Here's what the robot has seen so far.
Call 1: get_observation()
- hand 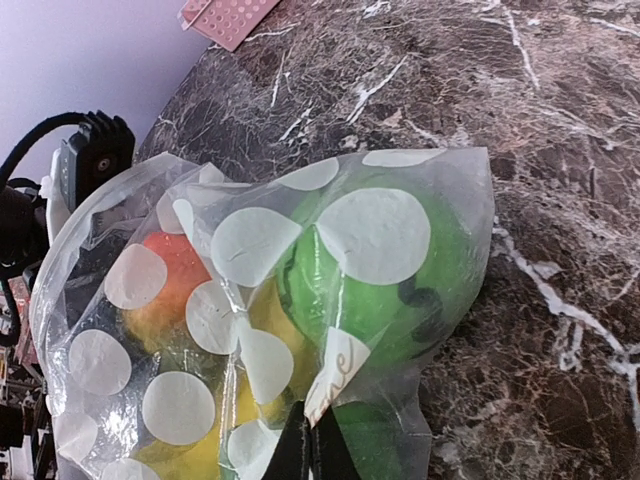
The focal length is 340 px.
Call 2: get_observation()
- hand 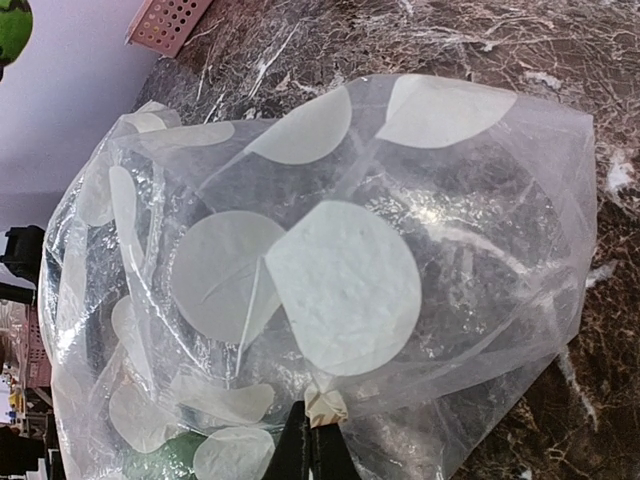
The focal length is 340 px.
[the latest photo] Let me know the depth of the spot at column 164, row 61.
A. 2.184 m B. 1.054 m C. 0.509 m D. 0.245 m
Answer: C. 0.509 m
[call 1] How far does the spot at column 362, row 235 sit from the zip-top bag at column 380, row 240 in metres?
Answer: 0.005 m.
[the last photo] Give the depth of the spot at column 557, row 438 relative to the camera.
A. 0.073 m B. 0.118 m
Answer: A. 0.073 m
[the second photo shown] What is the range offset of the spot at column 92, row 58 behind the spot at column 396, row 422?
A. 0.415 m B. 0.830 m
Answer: A. 0.415 m
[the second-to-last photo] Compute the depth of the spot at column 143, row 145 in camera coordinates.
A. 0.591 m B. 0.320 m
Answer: A. 0.591 m
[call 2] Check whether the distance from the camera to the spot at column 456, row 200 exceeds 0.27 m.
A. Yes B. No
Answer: B. No
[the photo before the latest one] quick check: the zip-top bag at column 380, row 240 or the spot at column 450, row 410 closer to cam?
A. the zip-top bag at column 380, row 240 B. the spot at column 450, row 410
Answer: A. the zip-top bag at column 380, row 240
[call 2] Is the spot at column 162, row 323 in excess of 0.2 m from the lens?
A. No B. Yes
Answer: A. No
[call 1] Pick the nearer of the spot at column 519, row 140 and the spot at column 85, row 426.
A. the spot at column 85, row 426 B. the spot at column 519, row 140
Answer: A. the spot at column 85, row 426
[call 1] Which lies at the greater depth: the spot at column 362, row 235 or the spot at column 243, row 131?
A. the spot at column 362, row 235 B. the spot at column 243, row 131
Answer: B. the spot at column 243, row 131
